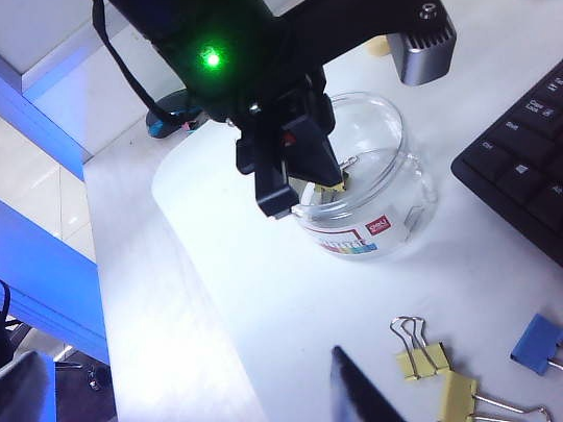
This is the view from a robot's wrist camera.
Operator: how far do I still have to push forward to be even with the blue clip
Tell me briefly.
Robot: About 9.7 cm along the axis.
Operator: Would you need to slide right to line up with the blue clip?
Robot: Yes
